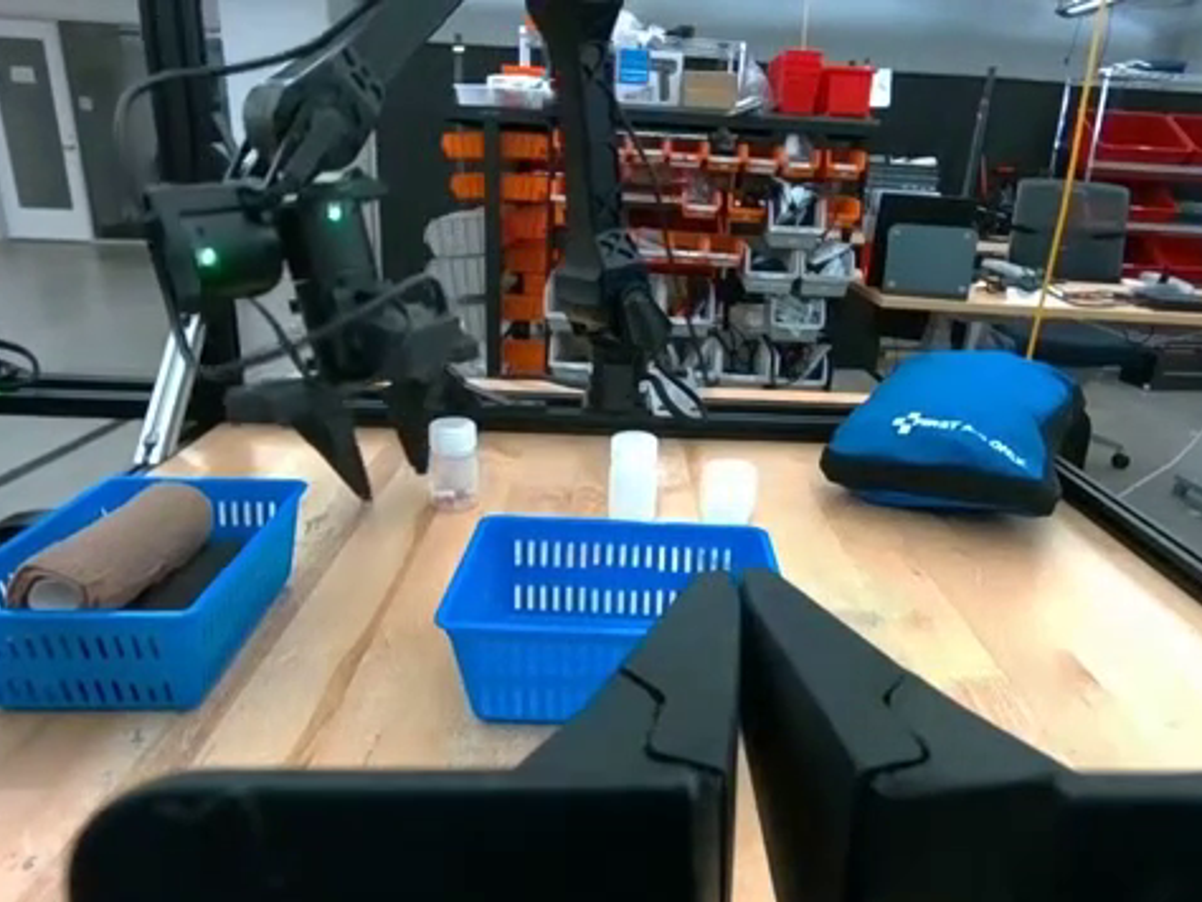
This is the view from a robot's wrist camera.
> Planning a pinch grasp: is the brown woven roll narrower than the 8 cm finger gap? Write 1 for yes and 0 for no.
1
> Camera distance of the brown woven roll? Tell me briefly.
Depth: 34.4 cm.
